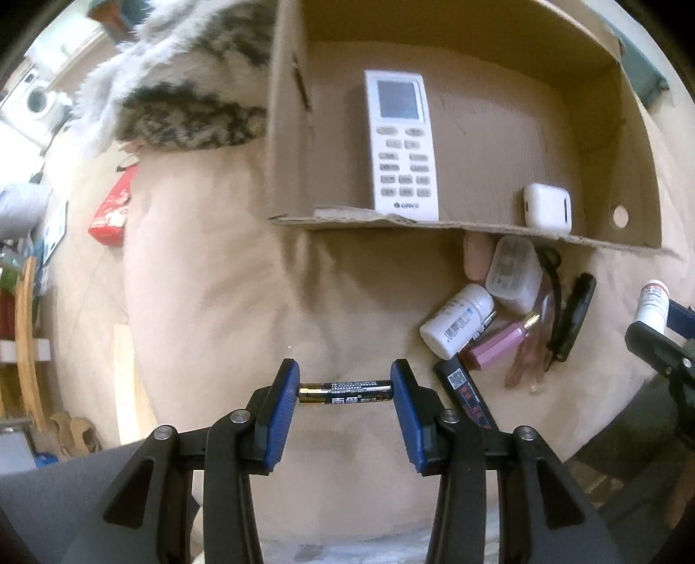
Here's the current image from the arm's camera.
What's the camera depth reading for the pink tube located at (499, 342)? (in cm) A rough figure will do. Number only.
16
Work out how far the dark flat stick located at (471, 397) is from point (349, 96). (in cm) A rough figure will do. Number only.
23
What distance separates the pink tube located at (499, 342) from the white remote located at (401, 143)? (in cm) A rough figure will do. Number only.
15
I'd like the distance from the camera to the white remote located at (401, 143). (in cm) A rough figure will do. Number only.
15
